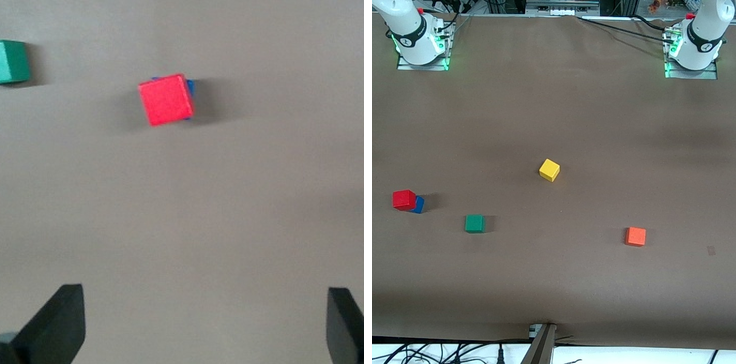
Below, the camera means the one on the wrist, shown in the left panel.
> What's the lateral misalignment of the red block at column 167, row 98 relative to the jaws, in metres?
Close to 0.065 metres left.
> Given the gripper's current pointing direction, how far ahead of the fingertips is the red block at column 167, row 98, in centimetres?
Approx. 31.6 centimetres.
